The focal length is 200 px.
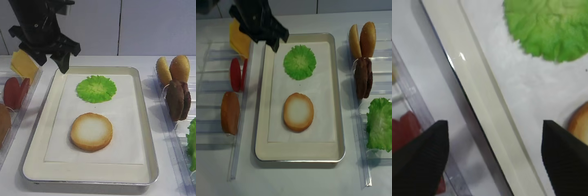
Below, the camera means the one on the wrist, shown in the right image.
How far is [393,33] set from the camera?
22.0 cm

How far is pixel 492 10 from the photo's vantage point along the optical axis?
207 mm

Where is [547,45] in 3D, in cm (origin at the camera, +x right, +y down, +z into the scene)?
(6.1, -5.6, 21.0)

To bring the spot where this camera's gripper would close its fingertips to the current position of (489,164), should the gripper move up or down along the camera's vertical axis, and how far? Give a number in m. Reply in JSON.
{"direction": "down", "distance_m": 0.058}

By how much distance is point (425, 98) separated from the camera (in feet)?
0.770

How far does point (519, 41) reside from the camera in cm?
21.1

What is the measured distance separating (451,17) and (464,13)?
0.014 metres

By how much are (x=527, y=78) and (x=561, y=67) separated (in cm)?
3.9

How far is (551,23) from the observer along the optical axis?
0.670ft

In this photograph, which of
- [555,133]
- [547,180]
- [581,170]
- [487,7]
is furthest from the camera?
[547,180]

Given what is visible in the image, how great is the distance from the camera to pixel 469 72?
22.2 centimetres

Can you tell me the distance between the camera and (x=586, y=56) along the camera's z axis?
0.693 ft

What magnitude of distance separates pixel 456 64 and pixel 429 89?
4.4 cm

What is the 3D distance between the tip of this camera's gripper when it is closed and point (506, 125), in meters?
0.112

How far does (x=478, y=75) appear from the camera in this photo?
0.730 feet

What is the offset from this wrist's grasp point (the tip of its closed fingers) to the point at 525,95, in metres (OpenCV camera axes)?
(0.036, -0.025, 0.102)

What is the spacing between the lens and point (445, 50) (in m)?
0.218

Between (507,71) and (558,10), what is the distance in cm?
8.1

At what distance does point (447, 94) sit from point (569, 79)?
0.138 m

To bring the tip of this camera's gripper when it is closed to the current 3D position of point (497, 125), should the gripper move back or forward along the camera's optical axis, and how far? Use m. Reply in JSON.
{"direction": "forward", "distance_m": 0.111}

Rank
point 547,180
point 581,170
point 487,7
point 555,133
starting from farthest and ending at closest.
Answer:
point 547,180, point 487,7, point 555,133, point 581,170

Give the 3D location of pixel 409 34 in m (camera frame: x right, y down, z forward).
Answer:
(-0.088, -0.070, 0.220)

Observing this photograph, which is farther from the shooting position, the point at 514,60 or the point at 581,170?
the point at 514,60

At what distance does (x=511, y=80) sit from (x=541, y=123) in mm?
61

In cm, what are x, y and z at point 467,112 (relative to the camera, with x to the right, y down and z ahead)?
(-2.6, 1.7, 23.6)

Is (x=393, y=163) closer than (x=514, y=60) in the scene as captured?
Yes

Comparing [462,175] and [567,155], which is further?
[462,175]
